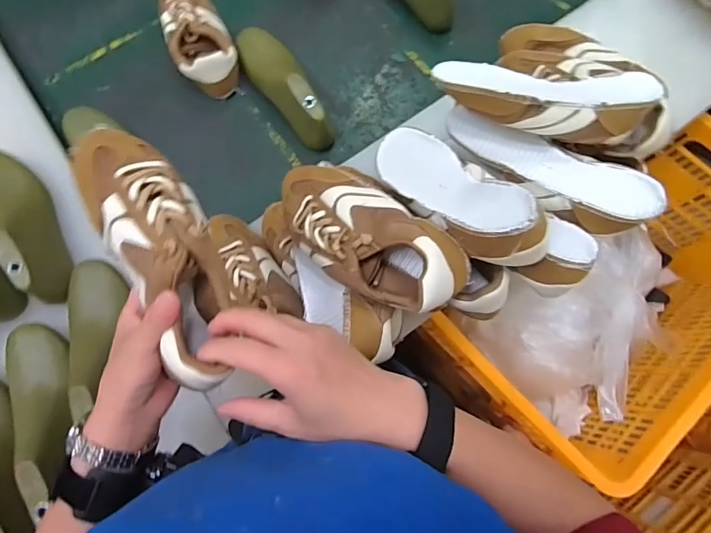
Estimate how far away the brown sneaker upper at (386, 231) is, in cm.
45.1
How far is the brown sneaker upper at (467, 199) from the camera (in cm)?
46.7
